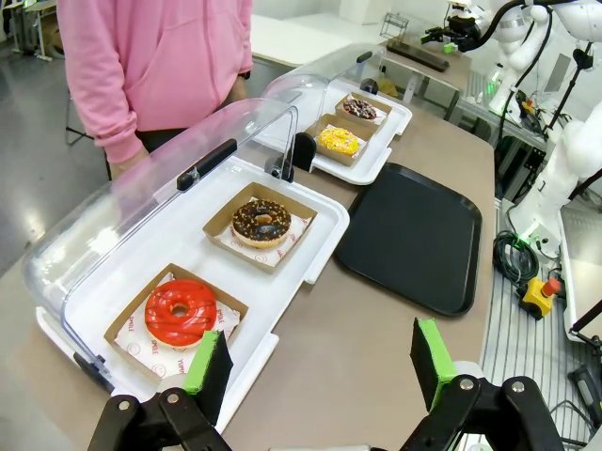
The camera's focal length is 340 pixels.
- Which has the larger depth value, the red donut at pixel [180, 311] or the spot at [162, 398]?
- The red donut at pixel [180, 311]
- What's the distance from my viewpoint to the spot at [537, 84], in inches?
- 81.3 in
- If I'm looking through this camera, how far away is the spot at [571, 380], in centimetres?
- 58.7 cm
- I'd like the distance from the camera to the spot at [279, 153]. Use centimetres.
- 59.6 cm
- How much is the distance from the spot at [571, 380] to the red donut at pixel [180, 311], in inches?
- 34.6 in
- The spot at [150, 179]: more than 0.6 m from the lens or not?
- No
